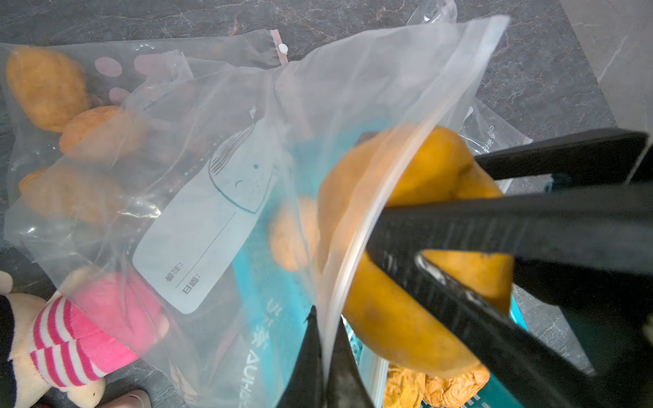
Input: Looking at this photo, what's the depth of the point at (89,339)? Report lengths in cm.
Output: Approximately 21.0 centimetres
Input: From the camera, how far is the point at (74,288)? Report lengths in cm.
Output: Approximately 22.2 centimetres
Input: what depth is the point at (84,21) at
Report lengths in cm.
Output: Approximately 32.9 centimetres
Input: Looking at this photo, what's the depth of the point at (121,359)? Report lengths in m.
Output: Approximately 0.230 metres
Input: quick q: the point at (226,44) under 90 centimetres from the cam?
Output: Yes
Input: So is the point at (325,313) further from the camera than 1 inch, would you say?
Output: Yes
